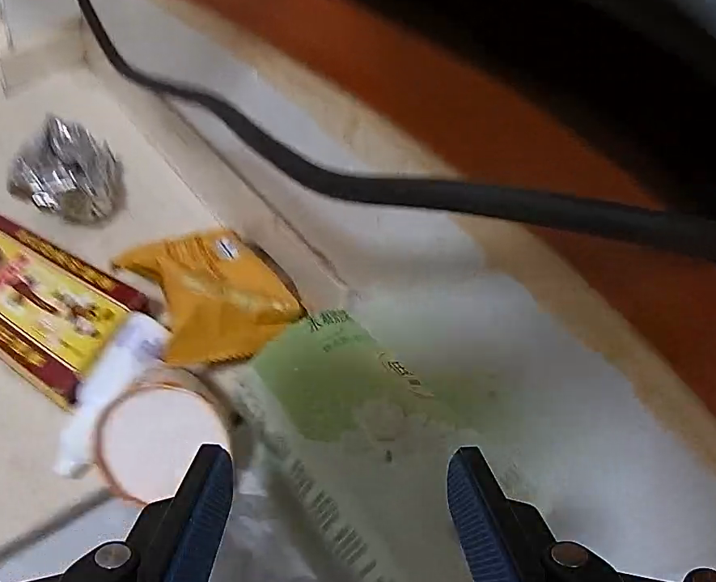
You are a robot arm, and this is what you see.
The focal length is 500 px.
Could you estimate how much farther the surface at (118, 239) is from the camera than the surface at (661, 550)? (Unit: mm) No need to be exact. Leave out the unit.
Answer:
143
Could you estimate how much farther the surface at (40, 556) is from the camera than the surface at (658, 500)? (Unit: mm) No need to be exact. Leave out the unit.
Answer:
39
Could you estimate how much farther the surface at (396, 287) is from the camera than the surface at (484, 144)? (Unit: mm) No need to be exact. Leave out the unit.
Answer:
51
